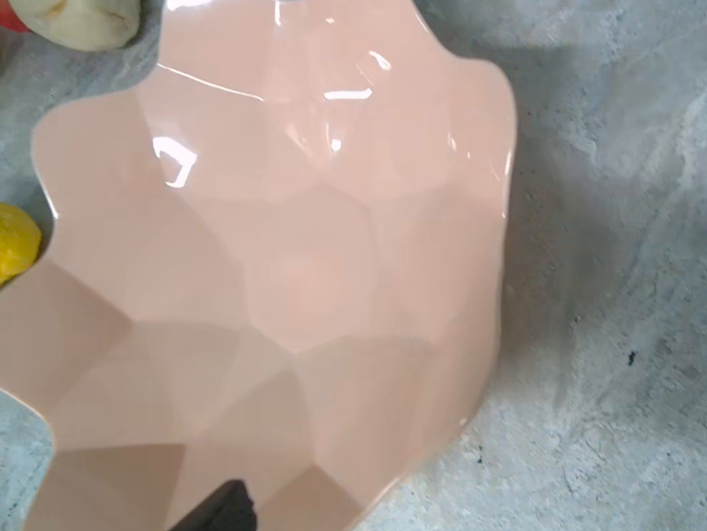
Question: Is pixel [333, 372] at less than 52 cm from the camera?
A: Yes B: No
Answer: A: Yes

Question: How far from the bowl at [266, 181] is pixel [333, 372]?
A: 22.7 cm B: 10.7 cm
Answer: B: 10.7 cm

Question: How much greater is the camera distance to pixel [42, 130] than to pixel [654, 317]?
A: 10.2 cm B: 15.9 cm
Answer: A: 10.2 cm

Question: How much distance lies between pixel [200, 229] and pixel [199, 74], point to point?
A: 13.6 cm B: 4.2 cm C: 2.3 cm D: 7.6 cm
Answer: D: 7.6 cm

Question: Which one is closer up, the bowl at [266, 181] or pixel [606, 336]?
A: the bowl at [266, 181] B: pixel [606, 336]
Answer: B: pixel [606, 336]

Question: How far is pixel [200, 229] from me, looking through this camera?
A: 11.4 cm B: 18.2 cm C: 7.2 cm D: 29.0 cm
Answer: D: 29.0 cm

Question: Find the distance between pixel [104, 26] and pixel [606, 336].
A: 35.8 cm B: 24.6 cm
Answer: A: 35.8 cm

